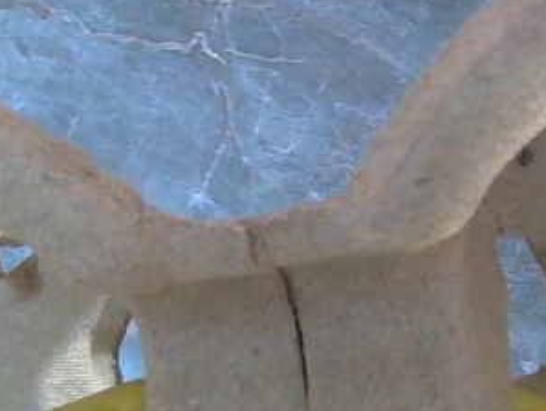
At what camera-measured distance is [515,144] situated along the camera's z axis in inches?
2.31

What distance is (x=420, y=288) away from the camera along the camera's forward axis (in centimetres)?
6.3

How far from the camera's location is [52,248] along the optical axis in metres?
0.064

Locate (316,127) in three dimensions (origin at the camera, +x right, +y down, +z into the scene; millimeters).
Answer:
(14, -26, 236)

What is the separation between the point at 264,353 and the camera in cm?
6.5

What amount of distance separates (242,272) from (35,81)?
209 millimetres

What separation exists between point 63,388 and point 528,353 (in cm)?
16.6

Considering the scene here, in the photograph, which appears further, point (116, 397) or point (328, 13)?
point (328, 13)

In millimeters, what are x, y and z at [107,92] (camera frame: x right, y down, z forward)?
(-57, -39, 248)

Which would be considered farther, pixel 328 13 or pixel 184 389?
pixel 328 13

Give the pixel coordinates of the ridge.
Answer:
(327, 338)

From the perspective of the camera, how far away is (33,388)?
0.100 meters

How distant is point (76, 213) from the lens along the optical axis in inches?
2.48

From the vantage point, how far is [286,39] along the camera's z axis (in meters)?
0.239

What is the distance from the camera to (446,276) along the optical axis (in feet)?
0.205

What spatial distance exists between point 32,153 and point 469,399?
0.044m

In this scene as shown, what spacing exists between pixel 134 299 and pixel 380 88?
0.179m

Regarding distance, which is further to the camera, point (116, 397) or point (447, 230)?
point (116, 397)
